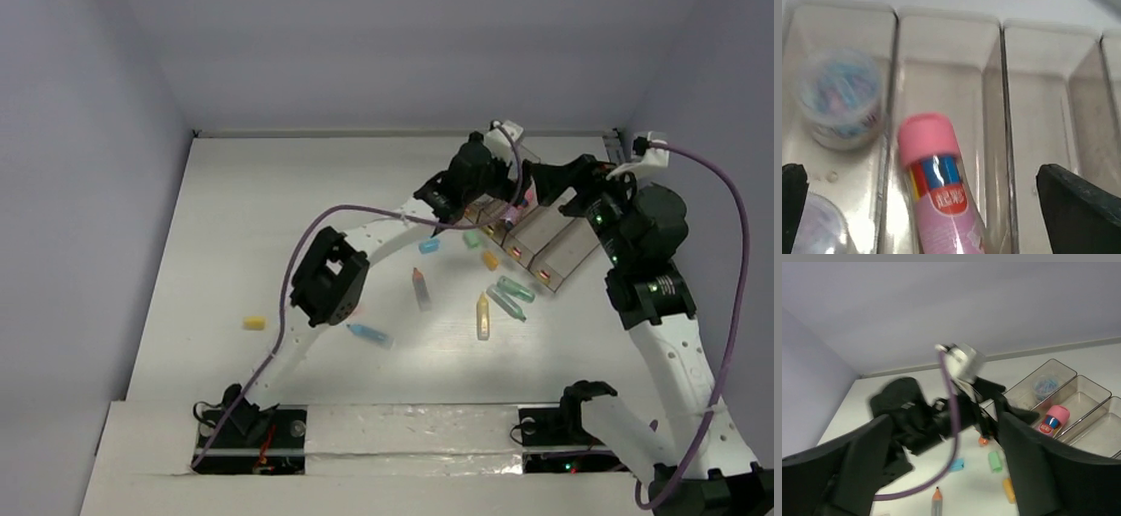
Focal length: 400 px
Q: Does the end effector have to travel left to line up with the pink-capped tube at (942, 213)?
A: No.
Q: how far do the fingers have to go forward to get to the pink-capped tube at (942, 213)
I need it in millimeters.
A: Approximately 32 millimetres.
